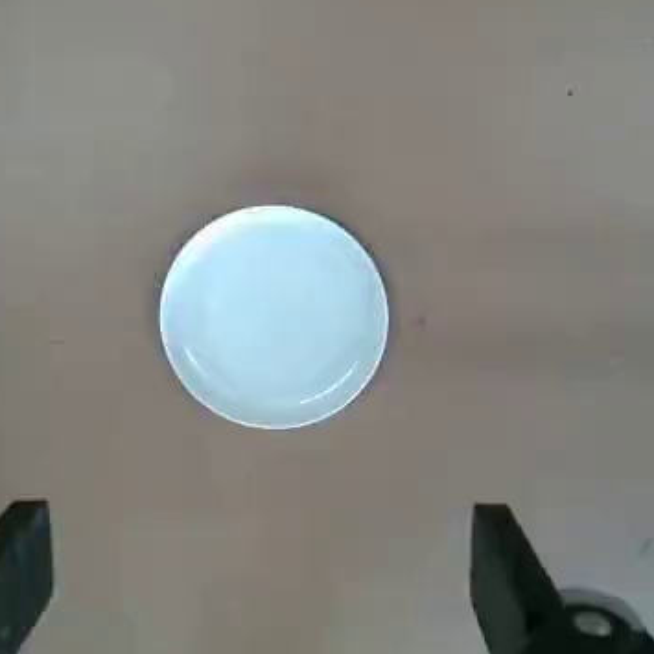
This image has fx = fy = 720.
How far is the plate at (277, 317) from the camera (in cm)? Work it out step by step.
Actual span ≈ 18.7 cm
Opposite edges: (159, 318), (389, 318)
Span in the image = 389 - 159 = 230 px
Depth = focal length × actual span / span in the image = 720 × 18.7 / 230 = 58.5 cm
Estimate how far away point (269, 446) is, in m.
0.618
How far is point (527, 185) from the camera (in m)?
0.575
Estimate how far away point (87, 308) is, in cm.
60.2
